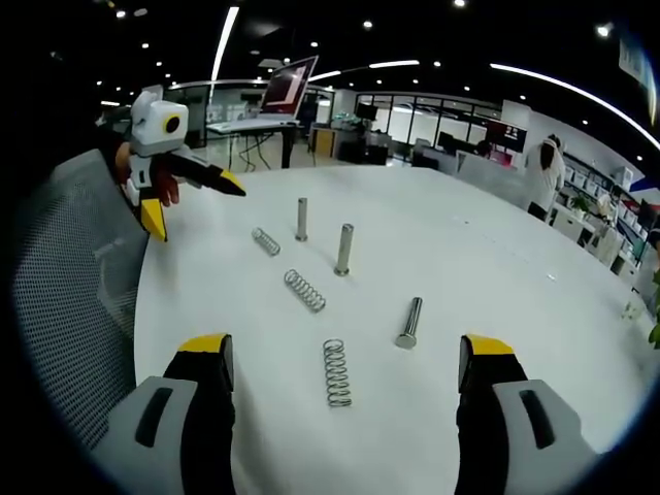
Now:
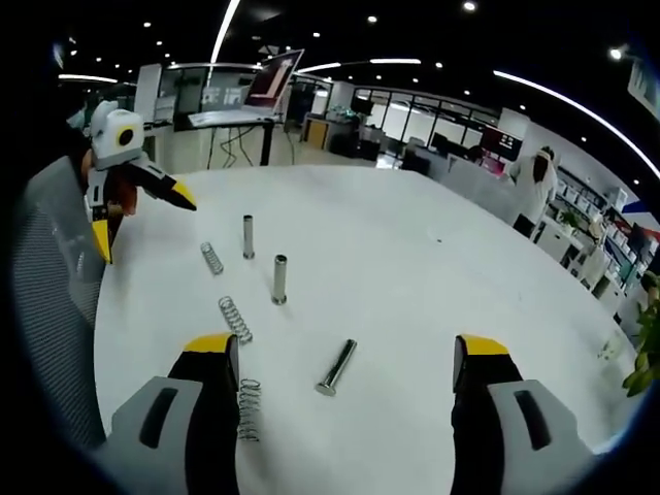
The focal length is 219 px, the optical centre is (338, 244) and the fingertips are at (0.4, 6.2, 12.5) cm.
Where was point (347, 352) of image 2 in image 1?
[415, 307]
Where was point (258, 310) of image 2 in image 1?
[325, 281]
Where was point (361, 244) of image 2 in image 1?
[400, 227]
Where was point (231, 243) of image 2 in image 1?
[281, 229]
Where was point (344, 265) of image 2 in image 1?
[391, 243]
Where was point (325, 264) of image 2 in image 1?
[373, 243]
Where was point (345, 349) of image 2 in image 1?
[414, 305]
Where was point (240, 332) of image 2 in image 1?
[314, 300]
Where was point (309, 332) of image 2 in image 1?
[377, 295]
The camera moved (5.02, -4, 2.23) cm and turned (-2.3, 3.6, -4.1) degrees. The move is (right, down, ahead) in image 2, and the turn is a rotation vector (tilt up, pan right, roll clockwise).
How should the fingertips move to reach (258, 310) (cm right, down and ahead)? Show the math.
In image 1: (325, 281)
Lens distortion: too large to triangulate
Depth ≈ 20.9 cm
Right of the camera ≈ -8.4 cm
Down from the camera ≈ 6.9 cm
From the fingertips = (right, down, depth) - fingertips = (-8.4, 6.9, 20.9) - (0.4, 6.2, 12.5) = (-8.8, 0.7, 8.4) cm
Between the fingers? no
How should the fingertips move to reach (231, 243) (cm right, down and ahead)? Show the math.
In image 1: (281, 229)
Lens distortion: too large to triangulate
Depth ≈ 28.8 cm
Right of the camera ≈ -15.4 cm
Down from the camera ≈ 0.0 cm
From the fingertips = (right, down, depth) - fingertips = (-15.4, 0.0, 28.8) - (0.4, 6.2, 12.5) = (-15.8, -6.2, 16.3) cm
Between the fingers? no
